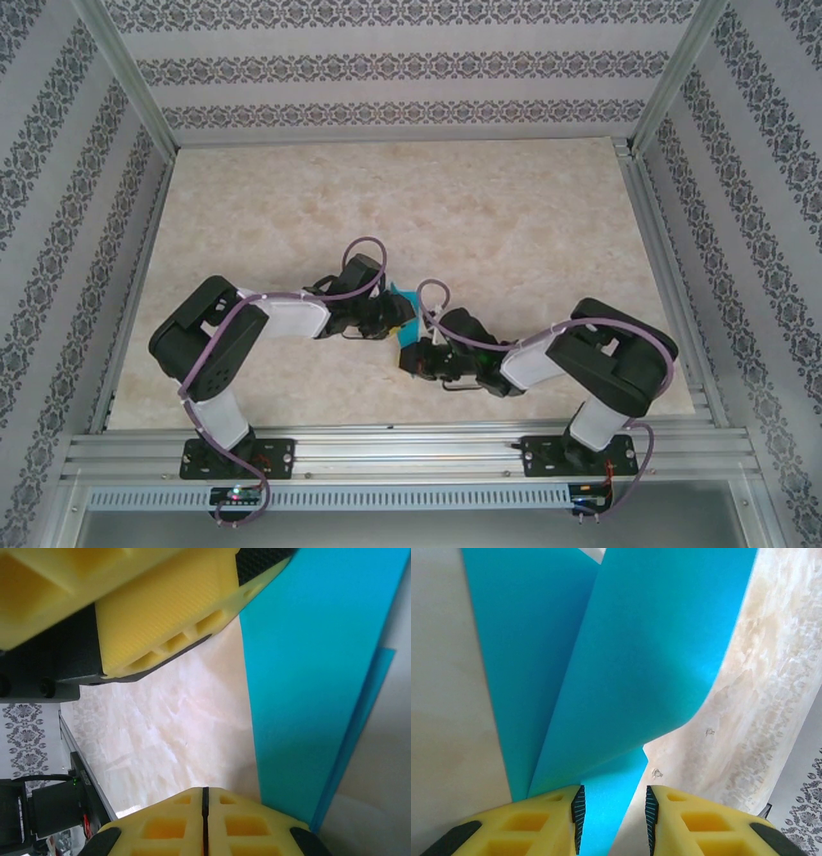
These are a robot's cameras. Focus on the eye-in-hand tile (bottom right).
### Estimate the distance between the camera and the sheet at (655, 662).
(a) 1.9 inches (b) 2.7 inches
b

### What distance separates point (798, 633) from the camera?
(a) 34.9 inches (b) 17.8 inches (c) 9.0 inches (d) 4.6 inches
c

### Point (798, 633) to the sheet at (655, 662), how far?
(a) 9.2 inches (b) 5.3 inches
a

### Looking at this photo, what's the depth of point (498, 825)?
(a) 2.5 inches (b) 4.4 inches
a

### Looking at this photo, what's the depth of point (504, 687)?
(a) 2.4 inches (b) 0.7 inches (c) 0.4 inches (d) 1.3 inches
a

